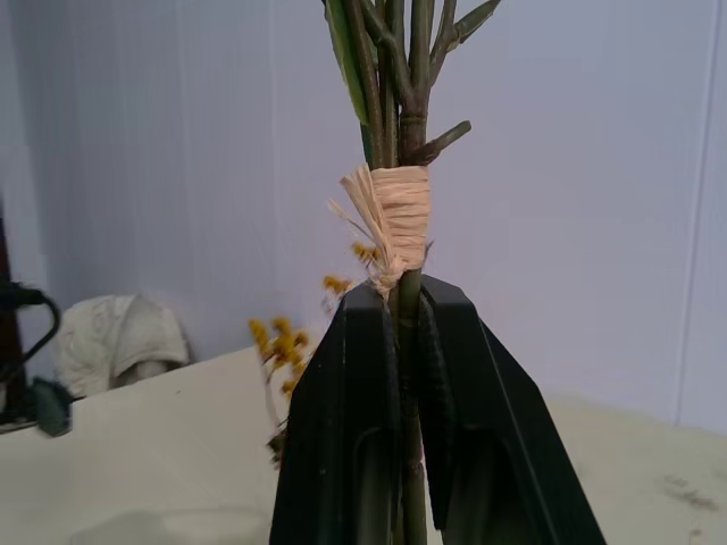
- depth of the raffia binding at pixel (398, 217)
- 0.086 metres
- The spot at (691, 291) closer than the spot at (397, 268)?
- No
- Need to know if the spot at (684, 299) is further from the camera than the spot at (392, 61).
- Yes
- In this image, which is closer: the spot at (692, 316) or the spot at (379, 220)?
- The spot at (379, 220)
- What's the as-the-crow-flies distance from the spot at (397, 268) to the spot at (392, 61)?
- 0.040 metres
- Estimate depth: the spot at (356, 307).
- 0.078 metres
